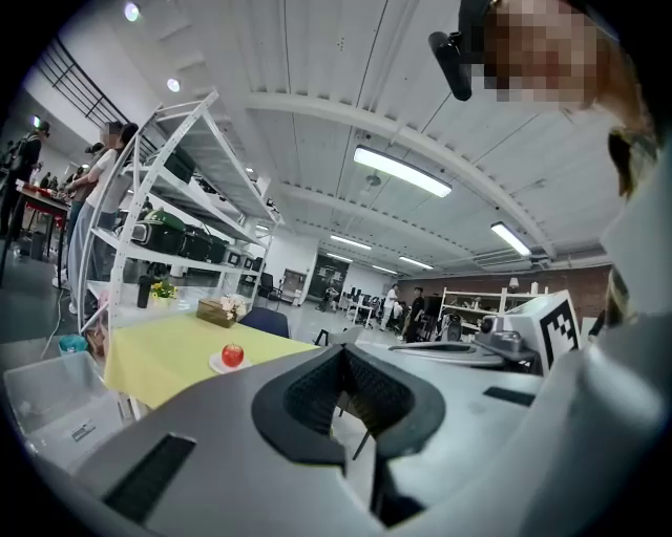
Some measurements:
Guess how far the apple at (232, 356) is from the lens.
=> 0.44 metres
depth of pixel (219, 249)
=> 1.34 metres
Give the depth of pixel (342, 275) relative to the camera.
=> 5.48 metres
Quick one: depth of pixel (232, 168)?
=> 1.06 metres
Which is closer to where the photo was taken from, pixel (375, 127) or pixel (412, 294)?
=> Pixel (375, 127)
